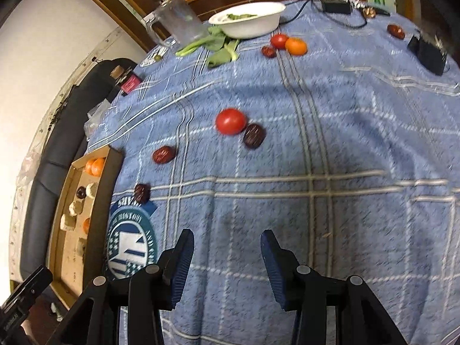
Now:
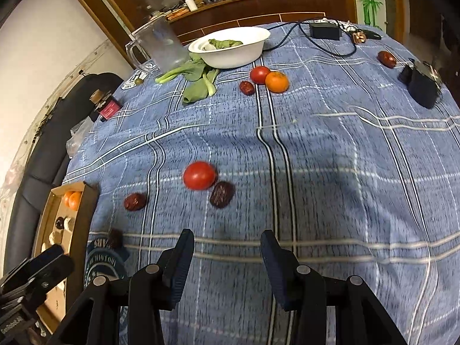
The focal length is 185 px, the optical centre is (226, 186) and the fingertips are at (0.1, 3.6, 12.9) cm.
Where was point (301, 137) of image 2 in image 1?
[323, 84]
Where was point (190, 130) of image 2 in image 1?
[219, 84]
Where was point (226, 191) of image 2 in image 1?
[258, 131]
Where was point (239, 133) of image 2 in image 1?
[267, 82]
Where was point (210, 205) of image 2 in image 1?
[243, 147]
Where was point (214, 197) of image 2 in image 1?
[247, 138]
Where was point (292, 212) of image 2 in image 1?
[321, 149]
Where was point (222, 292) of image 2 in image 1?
[257, 231]
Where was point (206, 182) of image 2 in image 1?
[238, 125]
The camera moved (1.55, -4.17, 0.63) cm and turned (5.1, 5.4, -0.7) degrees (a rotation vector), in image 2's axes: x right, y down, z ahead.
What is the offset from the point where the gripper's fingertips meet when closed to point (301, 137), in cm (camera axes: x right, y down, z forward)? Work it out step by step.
In image 1: (323, 84)
Lens distortion: too large to triangulate
Estimated depth ≈ 15.0 cm
Right of the camera ≈ 6.7 cm
Down from the camera ≈ -4.3 cm
From the fingertips = (right, down, depth) − fingertips = (6.7, -4.3, 15.0) − (0.1, 3.6, 12.9) = (6.6, -7.9, 2.1) cm
Is that point where the fingertips would close? no
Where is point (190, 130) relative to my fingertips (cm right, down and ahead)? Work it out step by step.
In image 1: (219, 84)
Lens distortion: too large to triangulate
Estimated depth ≈ 20.4 cm
Right of the camera ≈ -4.1 cm
Down from the camera ≈ -6.5 cm
From the fingertips = (right, down, depth) − fingertips = (-4.1, -6.5, 20.4) − (0.1, 3.6, 12.9) = (-4.2, -10.1, 7.5) cm
Is that point where the fingertips would close? no
